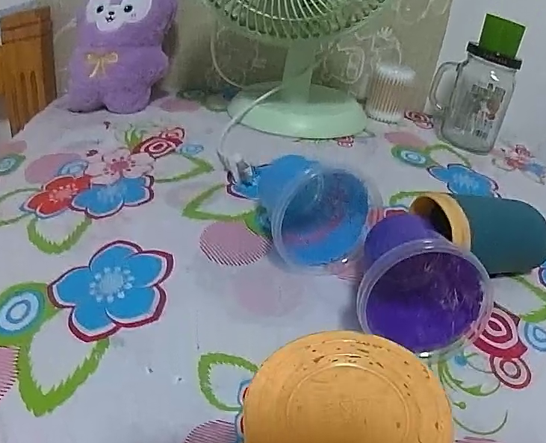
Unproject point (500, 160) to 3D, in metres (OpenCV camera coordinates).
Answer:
(0.300, -0.097, 0.570)

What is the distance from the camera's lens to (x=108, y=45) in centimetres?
53.2

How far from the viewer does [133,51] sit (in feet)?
1.784

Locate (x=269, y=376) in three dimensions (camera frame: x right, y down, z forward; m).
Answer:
(-0.001, 0.041, 0.116)

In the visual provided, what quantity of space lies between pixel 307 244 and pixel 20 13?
54.9cm

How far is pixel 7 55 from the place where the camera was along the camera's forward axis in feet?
1.865

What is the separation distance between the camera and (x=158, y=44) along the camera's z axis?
1.865 ft

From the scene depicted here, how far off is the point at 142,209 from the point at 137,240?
4.5 centimetres

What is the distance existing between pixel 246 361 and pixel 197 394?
0.035 metres

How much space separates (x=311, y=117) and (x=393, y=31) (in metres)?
0.225

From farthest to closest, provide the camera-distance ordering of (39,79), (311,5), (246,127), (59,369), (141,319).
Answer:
(39,79) > (246,127) > (311,5) > (141,319) > (59,369)

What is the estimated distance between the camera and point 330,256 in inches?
13.03

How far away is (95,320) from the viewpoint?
0.879 feet

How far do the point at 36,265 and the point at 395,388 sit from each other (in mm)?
287

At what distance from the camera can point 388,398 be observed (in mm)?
110

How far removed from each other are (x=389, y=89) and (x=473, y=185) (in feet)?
0.631

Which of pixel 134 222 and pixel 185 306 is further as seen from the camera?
pixel 134 222

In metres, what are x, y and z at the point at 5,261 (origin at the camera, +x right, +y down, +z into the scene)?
(-0.207, 0.017, 0.312)

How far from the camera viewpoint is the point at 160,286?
298 millimetres

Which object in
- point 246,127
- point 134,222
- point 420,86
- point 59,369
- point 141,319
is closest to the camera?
point 59,369

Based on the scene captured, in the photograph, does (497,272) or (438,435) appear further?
(497,272)

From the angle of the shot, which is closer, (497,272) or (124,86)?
(497,272)

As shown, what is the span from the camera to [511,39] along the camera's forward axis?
494mm
